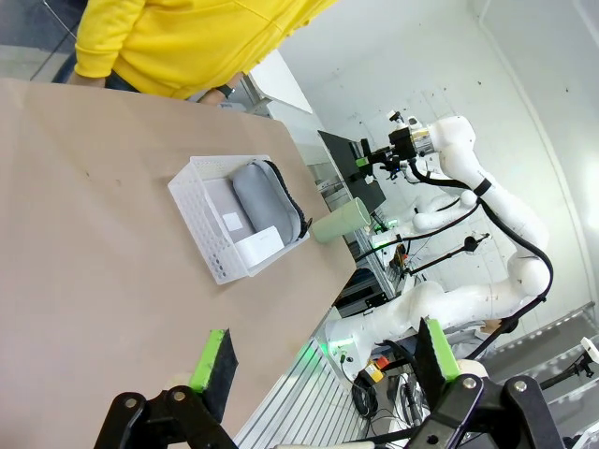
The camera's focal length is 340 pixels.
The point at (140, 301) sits 0.41 m from the camera.
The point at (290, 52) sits 2.41 m from the camera.
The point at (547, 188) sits 2.36 m from the camera.
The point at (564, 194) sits 2.30 m from the camera.
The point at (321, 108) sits 2.99 m from the camera.
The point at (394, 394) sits 1.11 m from the camera.
